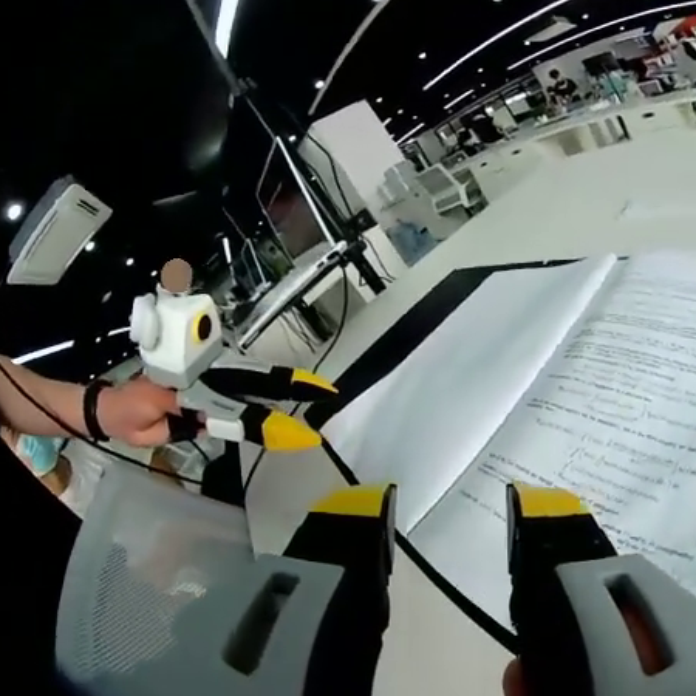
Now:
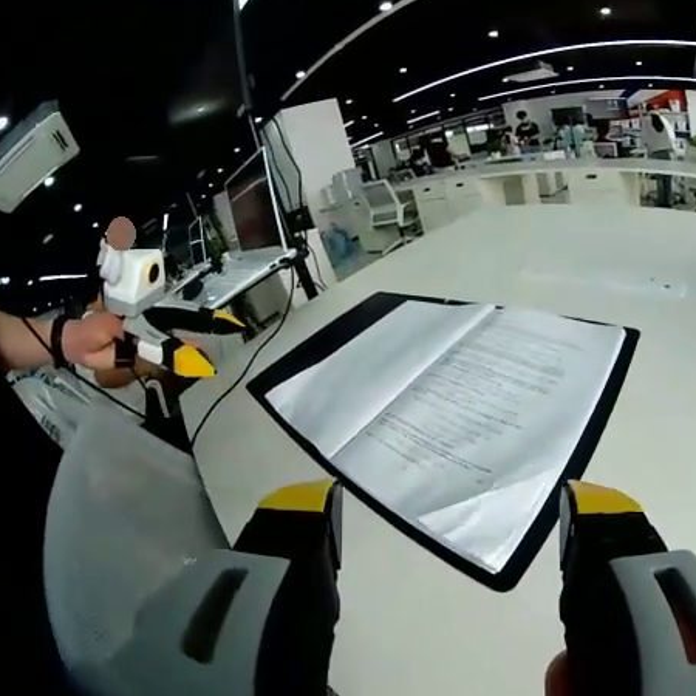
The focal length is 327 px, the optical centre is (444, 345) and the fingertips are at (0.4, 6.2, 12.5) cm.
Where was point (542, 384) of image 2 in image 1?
out of view
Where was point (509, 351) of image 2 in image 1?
[663, 319]
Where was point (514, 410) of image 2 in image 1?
out of view
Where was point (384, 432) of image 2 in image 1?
[490, 489]
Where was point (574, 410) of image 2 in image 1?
out of view
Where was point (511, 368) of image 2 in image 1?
[676, 347]
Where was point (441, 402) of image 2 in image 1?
[582, 425]
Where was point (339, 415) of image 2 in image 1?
[419, 457]
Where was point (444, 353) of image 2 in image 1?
[566, 337]
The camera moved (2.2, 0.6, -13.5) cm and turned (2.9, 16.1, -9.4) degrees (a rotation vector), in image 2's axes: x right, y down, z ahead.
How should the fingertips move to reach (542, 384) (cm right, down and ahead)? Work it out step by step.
In image 1: out of view, so can't triangulate
Estimated depth ≈ 30.4 cm
Right of the camera ≈ 9.4 cm
Down from the camera ≈ 3.7 cm
From the fingertips = (right, down, depth) - fingertips = (9.4, 3.7, 30.4) - (0.4, 6.2, 12.5) = (9.0, -2.5, 17.9) cm
Would closing now pinch that exact spot? no
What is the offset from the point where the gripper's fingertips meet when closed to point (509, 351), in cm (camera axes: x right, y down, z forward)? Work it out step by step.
In image 1: (663, 319)
Lens distortion: too large to triangulate
Estimated depth ≈ 35.5 cm
Right of the camera ≈ 7.2 cm
Down from the camera ≈ 0.7 cm
From the fingertips = (right, down, depth) - fingertips = (7.2, 0.7, 35.5) - (0.4, 6.2, 12.5) = (6.8, -5.5, 23.0) cm
Would closing now pinch that exact spot? no
